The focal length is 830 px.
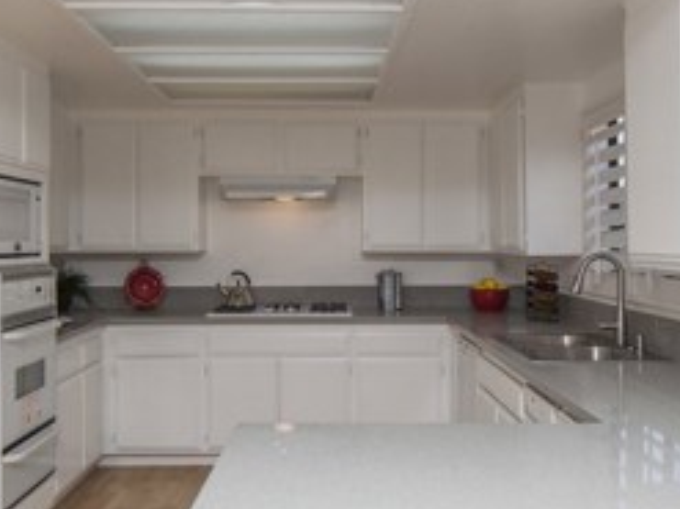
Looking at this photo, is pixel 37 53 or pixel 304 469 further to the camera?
pixel 37 53

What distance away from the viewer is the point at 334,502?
1.39m

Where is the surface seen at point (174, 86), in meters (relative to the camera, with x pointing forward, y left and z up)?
(4.09, 0.81, 0.83)

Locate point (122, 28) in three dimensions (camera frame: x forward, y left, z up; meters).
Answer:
(2.94, 0.77, 0.81)

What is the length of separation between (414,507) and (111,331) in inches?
143

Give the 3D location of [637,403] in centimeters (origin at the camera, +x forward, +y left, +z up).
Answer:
(222, -79, -39)

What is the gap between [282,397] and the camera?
4749mm

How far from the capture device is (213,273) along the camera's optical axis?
17.7ft

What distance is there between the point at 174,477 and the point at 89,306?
1.23m

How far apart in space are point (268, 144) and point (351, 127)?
20.2 inches

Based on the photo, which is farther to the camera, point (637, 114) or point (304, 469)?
point (637, 114)

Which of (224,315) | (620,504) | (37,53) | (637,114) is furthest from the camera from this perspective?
(224,315)

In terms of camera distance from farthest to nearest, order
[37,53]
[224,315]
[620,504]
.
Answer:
[224,315] → [37,53] → [620,504]

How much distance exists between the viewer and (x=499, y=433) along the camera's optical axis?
1.85m

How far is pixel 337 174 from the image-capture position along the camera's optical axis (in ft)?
16.8

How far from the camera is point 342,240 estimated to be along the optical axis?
5.43m

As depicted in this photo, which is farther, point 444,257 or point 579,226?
point 444,257

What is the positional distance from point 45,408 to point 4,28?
1631mm

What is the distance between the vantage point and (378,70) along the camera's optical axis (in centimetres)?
371

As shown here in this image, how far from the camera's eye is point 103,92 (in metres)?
4.35

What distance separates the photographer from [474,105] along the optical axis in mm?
4871

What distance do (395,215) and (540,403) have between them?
2.64 meters

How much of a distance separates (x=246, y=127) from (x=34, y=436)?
7.32ft
